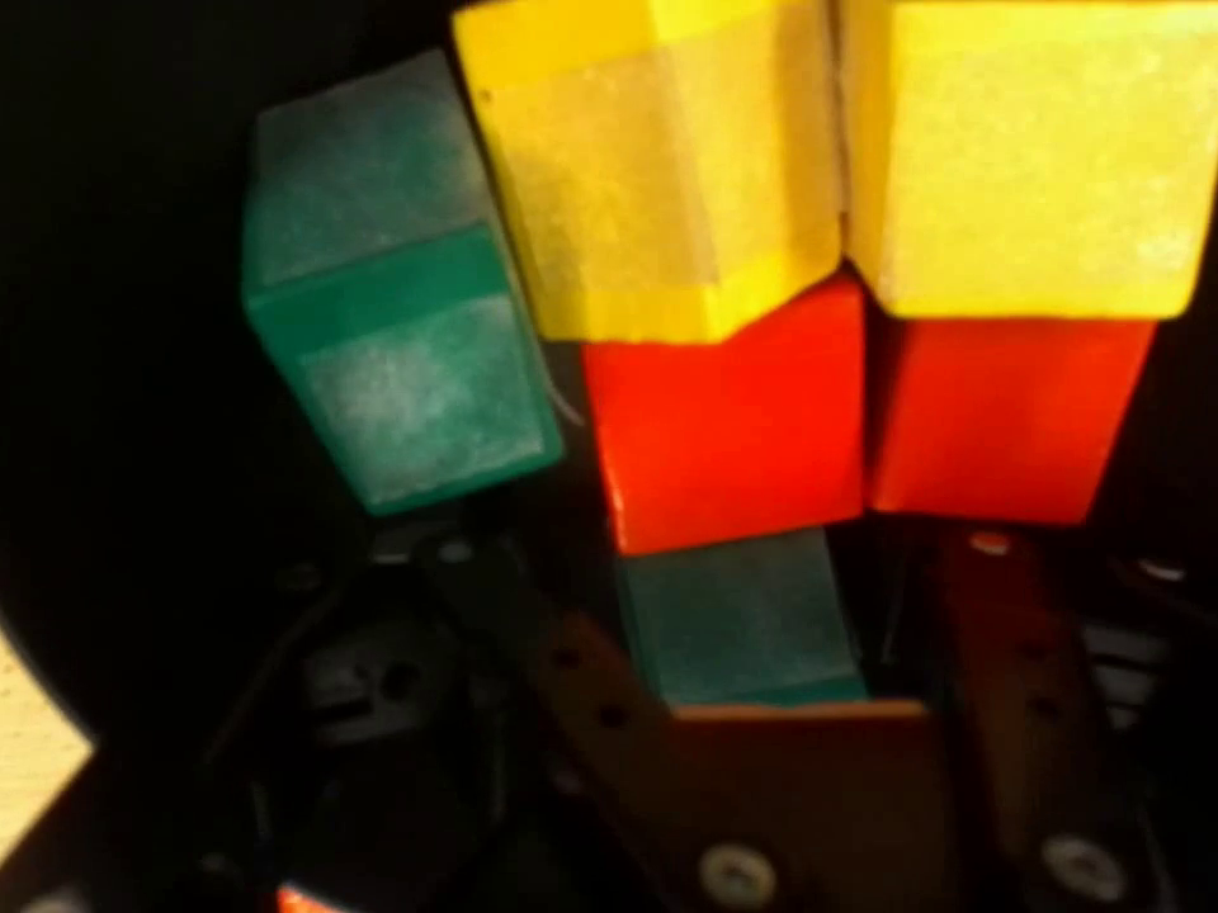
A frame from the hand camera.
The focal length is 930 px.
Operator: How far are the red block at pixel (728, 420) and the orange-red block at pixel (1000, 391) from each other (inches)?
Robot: 1.2 in
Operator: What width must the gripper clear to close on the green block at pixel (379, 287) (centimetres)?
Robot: 2.7 cm
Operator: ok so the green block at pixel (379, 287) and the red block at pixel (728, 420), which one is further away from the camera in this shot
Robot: the red block
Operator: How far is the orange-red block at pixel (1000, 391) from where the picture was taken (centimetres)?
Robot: 11.0 cm
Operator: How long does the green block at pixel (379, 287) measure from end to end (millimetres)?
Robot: 50 mm
